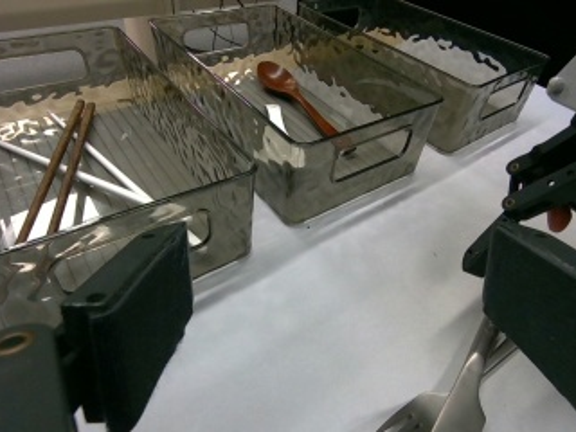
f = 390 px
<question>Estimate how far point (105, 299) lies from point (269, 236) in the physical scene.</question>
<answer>22.9 cm</answer>
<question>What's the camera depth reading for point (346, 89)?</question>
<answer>41.2 cm</answer>
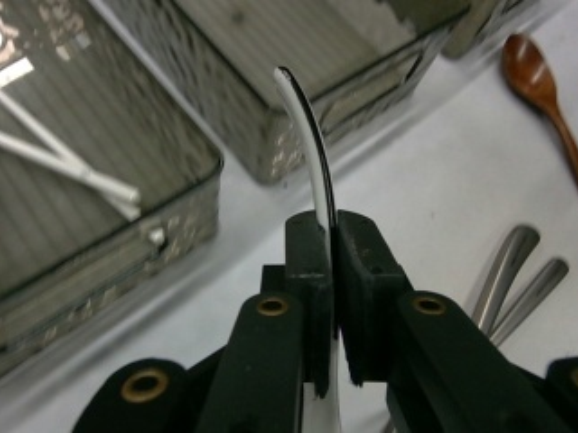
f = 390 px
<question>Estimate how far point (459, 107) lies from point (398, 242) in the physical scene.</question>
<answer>13.1 cm</answer>
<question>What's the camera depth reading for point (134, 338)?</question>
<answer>20.3 cm</answer>
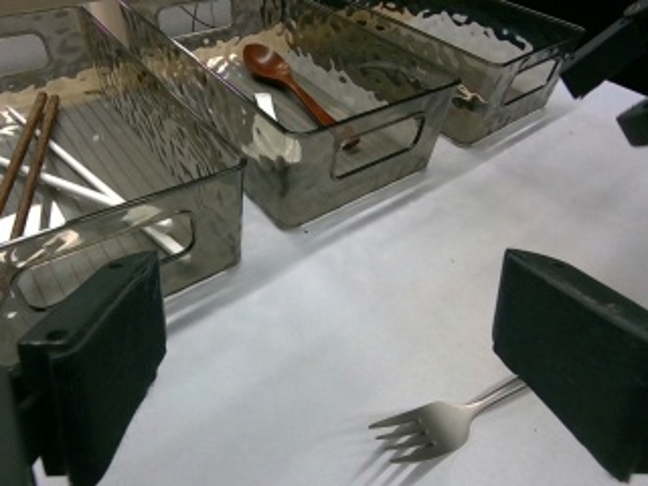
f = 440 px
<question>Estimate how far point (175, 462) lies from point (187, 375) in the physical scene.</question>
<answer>4.2 cm</answer>
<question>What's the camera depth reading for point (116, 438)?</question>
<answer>7.1 cm</answer>
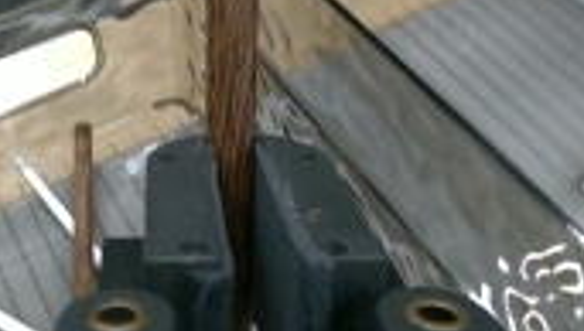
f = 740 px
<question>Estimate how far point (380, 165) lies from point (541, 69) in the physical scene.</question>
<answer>11.1 cm</answer>
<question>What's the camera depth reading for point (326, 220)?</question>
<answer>8.3 cm</answer>
